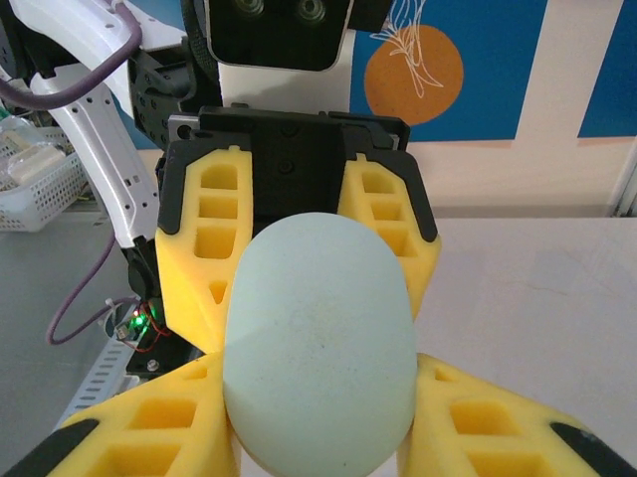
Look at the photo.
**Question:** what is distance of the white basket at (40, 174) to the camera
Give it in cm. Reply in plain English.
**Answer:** The distance from the camera to the white basket at (40, 174) is 75.3 centimetres.

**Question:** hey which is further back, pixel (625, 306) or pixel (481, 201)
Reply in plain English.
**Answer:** Of pixel (625, 306) and pixel (481, 201), the one sitting further away is pixel (481, 201).

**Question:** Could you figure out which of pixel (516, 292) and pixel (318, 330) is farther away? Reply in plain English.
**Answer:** Between pixel (516, 292) and pixel (318, 330), the greater distance from the camera belongs to pixel (516, 292).

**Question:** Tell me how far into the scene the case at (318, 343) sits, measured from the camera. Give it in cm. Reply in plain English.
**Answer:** The image puts the case at (318, 343) at a depth of 7.8 centimetres.

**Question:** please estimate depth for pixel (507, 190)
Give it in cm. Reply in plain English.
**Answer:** Along the camera's viewing axis, pixel (507, 190) is 75.2 centimetres out.

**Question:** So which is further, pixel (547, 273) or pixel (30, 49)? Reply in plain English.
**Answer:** Comparing pixel (547, 273) with pixel (30, 49), the object at greater depth is pixel (547, 273).

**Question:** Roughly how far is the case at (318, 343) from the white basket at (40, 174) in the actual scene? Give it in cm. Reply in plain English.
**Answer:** Going straight from the case at (318, 343) to the white basket at (40, 174) covers 87.5 centimetres.

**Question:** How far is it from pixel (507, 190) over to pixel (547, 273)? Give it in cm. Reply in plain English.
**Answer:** The segment joining pixel (507, 190) and pixel (547, 273) has a length of 22.3 centimetres.

